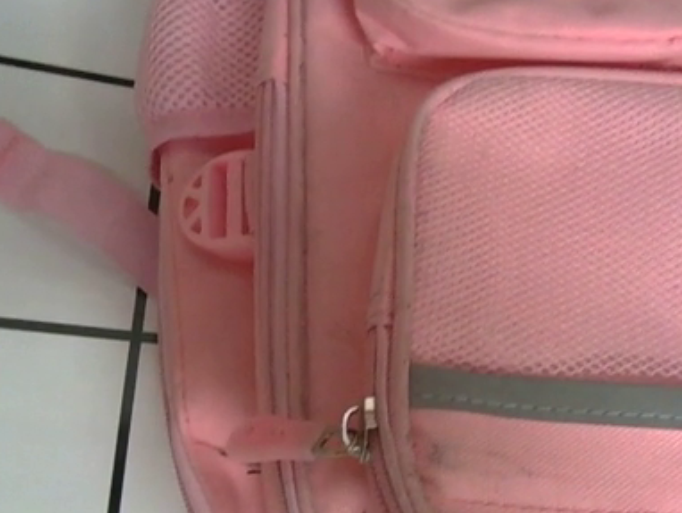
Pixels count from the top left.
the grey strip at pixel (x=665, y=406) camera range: 0.15 metres
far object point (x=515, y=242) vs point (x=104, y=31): Point (x=104, y=31)
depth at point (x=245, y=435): 0.17 metres
